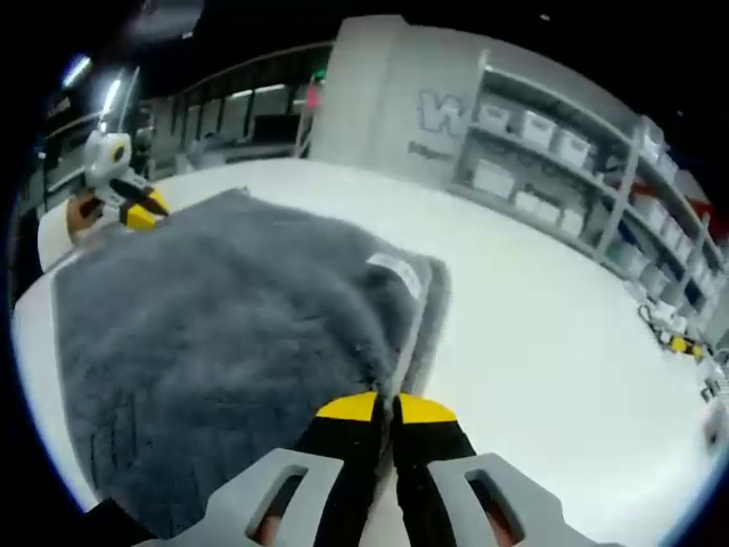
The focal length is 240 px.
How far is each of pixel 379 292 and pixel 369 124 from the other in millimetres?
2622

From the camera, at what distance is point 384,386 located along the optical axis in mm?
129

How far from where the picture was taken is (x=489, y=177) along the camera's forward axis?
1.82 m

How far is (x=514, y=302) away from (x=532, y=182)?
240.0cm

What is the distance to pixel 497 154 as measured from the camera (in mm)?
1937

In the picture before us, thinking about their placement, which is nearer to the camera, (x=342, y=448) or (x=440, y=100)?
(x=342, y=448)

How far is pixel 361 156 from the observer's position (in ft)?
7.89

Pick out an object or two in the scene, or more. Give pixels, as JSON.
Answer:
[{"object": "label", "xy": [404, 272]}]

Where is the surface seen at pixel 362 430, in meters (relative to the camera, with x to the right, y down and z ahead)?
(-0.006, 0.053, 0.075)

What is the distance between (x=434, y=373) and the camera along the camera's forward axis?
153mm

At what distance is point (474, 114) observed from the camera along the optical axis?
1.52 m

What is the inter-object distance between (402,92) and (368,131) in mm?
584

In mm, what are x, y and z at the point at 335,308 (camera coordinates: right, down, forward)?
(-33, 19, 179)

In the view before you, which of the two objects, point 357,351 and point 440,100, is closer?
point 357,351

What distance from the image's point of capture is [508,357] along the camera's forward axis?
17.9cm

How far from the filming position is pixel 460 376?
0.15 metres

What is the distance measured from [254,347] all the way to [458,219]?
1.677ft

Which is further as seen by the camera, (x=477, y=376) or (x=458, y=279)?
(x=458, y=279)
